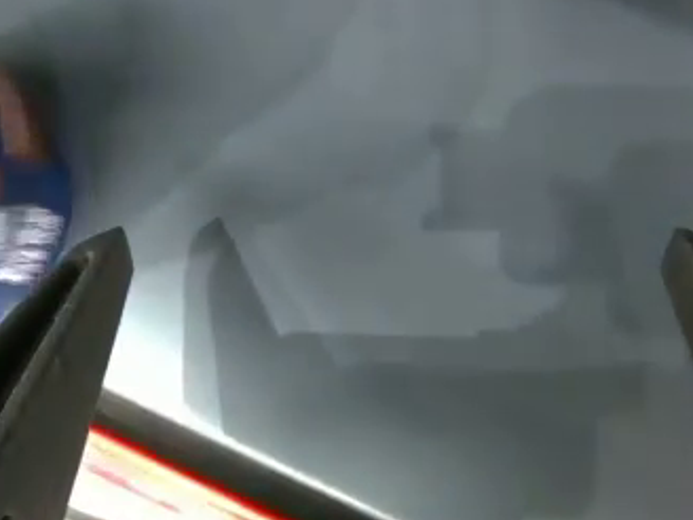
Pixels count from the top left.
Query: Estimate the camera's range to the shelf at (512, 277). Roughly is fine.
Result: ~16 cm
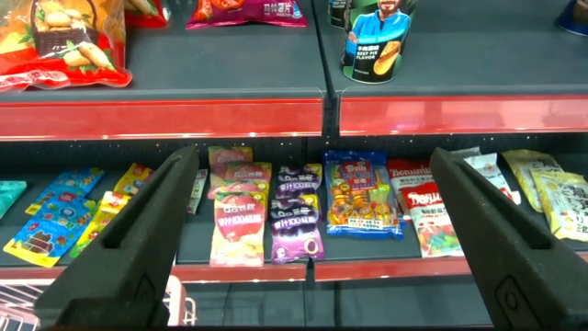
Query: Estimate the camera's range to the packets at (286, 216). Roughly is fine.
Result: ~68 cm
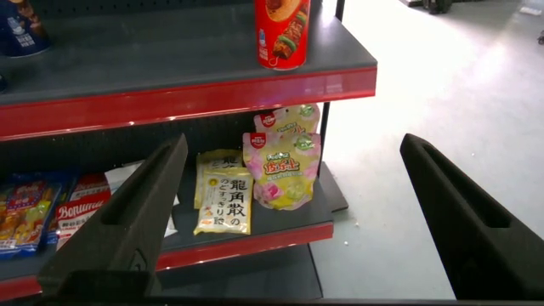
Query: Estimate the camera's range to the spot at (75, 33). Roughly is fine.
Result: ~47 cm
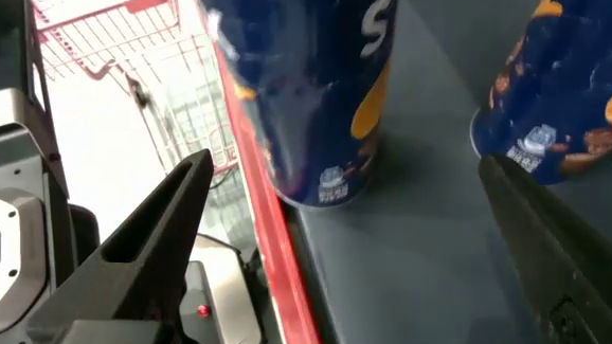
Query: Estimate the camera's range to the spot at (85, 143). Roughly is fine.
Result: ~121 cm
